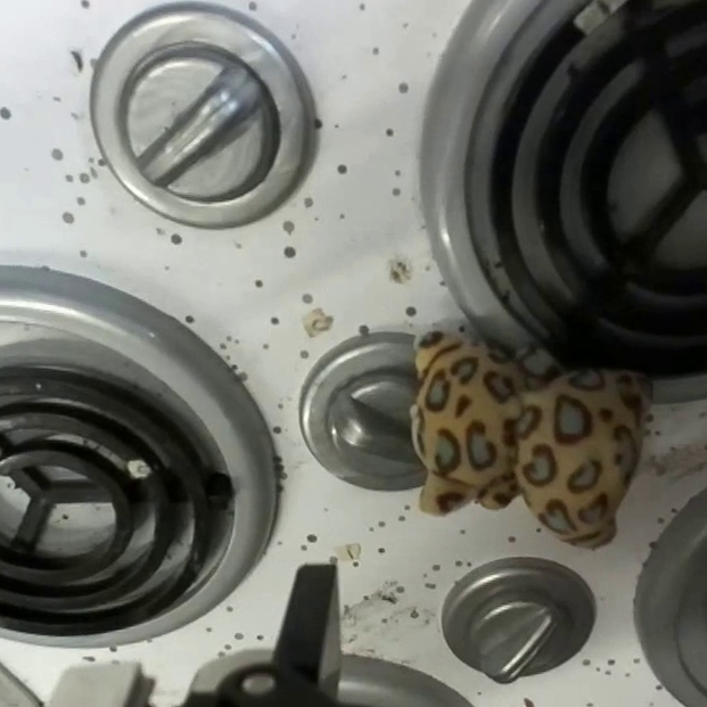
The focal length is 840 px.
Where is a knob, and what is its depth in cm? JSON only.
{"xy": [203, 117], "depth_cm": 20.0}
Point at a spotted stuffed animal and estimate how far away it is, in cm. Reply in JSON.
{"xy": [495, 405], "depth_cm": 20.7}
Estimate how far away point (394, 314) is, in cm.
24.0
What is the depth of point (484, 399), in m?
0.207
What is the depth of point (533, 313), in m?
0.224
